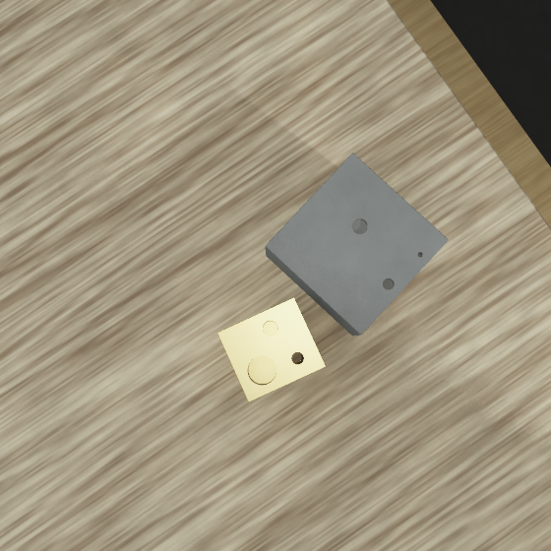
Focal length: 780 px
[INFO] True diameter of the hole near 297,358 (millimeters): 10
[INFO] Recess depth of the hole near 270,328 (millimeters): 15
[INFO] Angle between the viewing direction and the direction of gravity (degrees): 5
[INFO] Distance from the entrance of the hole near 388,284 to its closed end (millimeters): 5
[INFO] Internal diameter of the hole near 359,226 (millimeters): 13
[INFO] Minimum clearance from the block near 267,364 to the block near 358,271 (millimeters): 13
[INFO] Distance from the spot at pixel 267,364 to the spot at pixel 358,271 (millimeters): 112
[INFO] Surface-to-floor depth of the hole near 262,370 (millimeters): 19
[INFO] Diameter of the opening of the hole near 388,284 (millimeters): 9
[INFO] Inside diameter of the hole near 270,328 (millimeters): 13
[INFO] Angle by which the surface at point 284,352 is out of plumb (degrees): 90
